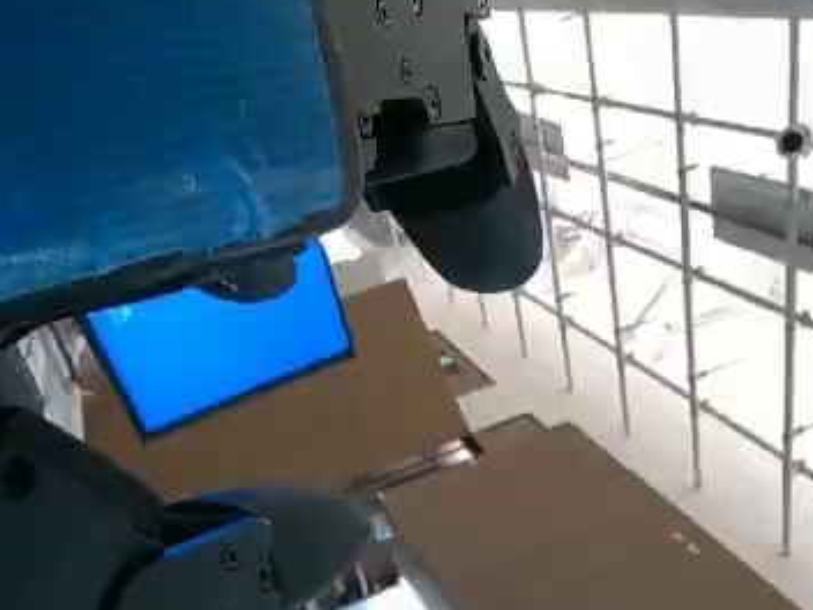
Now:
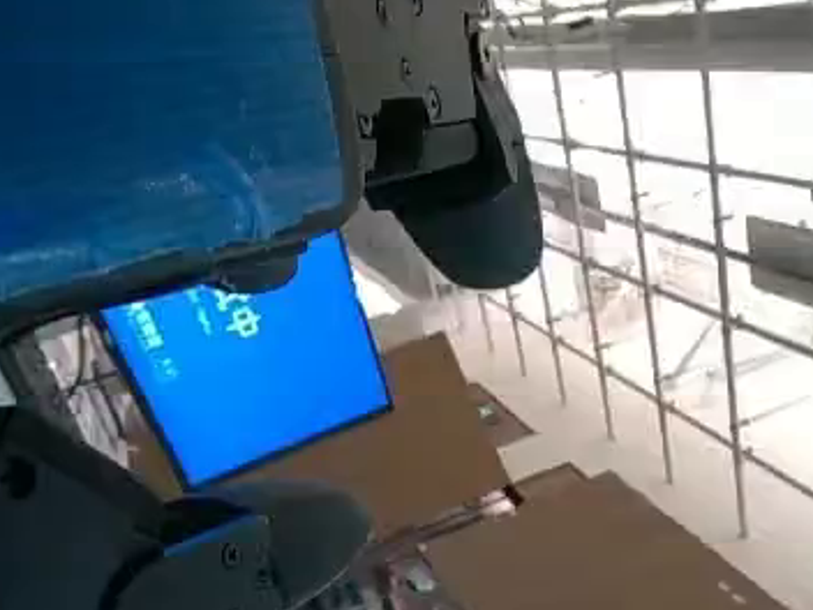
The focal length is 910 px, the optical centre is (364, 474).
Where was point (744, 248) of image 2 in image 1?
[707, 199]
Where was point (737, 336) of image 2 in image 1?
[698, 287]
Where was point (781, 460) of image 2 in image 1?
[737, 412]
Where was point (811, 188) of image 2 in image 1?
[776, 138]
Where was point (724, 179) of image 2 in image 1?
[689, 127]
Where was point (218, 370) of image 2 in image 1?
[180, 321]
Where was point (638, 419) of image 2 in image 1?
[597, 369]
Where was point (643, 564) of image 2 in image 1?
[600, 514]
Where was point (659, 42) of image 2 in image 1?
out of view
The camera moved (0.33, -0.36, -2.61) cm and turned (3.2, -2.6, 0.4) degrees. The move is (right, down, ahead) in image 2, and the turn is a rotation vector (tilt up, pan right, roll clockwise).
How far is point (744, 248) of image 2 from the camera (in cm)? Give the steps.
In image 1: (707, 199)
Lens distortion: small
Corrected for the turn = (707, 199) rotated by (-3.2, 2.6, -0.4) degrees = (748, 247)
Shift in x = 748 - 744 = 4 px, too small to triangulate
Depth ≈ 365.9 cm
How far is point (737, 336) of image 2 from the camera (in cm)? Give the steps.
In image 1: (698, 287)
Lens distortion: small
Corrected for the turn = (698, 287) rotated by (-3.2, 2.6, -0.4) degrees = (741, 334)
Shift in x = 741 - 737 = 4 px, too small to triangulate
Depth ≈ 393.2 cm
